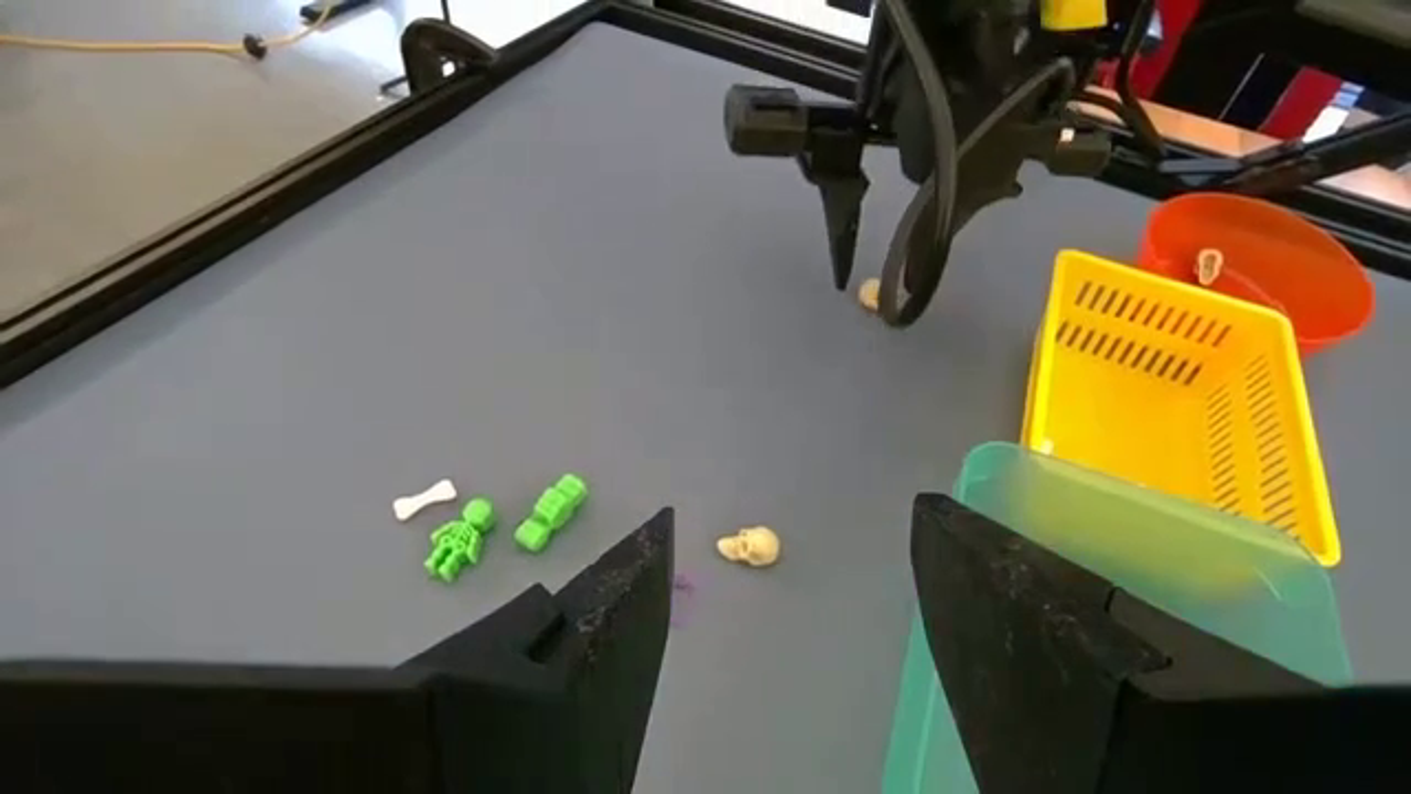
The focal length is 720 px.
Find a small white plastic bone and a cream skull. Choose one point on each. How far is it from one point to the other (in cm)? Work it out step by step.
Small white plastic bone: at (408, 506), depth: about 29.6 cm
Cream skull: at (746, 548), depth: about 29.1 cm
Offset across the image: about 14.1 cm
Depth offset = 29.6 - 29.1 = 0.5 cm
Straight-line distance = sqrt(offset across the image^2 + depth offset^2) = sqrt(14.1^2 + 0.5^2) = 14.1 cm
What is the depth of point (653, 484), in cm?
31.8
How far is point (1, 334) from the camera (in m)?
0.32
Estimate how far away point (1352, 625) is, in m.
0.30
